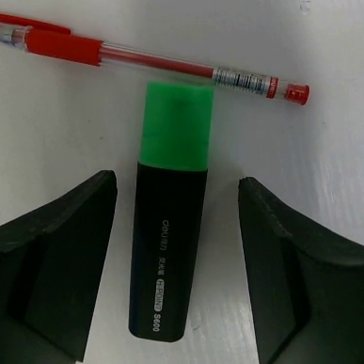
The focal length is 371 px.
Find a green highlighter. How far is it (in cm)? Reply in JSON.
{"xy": [169, 223], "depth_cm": 14.1}
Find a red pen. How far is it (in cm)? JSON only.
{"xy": [124, 54], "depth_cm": 14.9}
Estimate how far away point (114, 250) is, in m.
0.159
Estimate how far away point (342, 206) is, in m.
0.150
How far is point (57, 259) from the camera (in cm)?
8.8
